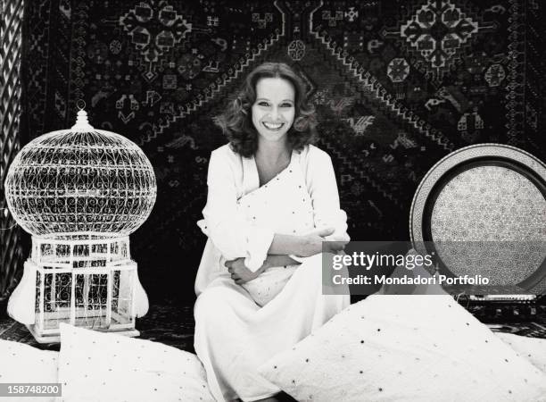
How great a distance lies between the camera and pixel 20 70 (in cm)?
327

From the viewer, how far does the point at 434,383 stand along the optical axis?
1.62 m

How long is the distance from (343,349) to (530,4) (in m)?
2.36

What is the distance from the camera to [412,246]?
3.02m

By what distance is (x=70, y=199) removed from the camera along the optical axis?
310cm

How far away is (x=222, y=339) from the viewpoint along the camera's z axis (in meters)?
2.19

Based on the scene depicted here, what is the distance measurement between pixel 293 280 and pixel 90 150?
4.16 feet

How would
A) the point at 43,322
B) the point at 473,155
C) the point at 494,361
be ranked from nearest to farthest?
the point at 494,361 → the point at 43,322 → the point at 473,155

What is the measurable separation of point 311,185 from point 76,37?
1588 millimetres

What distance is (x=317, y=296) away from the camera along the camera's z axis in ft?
7.33

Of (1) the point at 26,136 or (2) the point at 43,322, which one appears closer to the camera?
(2) the point at 43,322

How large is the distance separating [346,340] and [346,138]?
72.6 inches

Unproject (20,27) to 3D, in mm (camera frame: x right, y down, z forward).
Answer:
(-1271, -872, 3223)

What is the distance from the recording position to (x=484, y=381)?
1.62 meters

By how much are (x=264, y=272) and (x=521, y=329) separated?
3.74 feet

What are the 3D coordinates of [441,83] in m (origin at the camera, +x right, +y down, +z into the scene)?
(0.88, -0.61, 3.36)

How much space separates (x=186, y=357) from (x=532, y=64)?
2.33 meters

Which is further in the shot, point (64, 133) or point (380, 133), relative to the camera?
point (380, 133)

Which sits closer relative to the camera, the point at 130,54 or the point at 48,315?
the point at 48,315

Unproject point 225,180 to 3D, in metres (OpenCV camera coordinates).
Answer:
(-0.19, -0.08, 2.50)

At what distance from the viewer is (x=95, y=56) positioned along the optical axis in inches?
132

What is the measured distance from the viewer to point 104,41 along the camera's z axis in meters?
3.35

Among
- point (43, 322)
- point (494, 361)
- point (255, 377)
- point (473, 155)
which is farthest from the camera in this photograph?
point (473, 155)
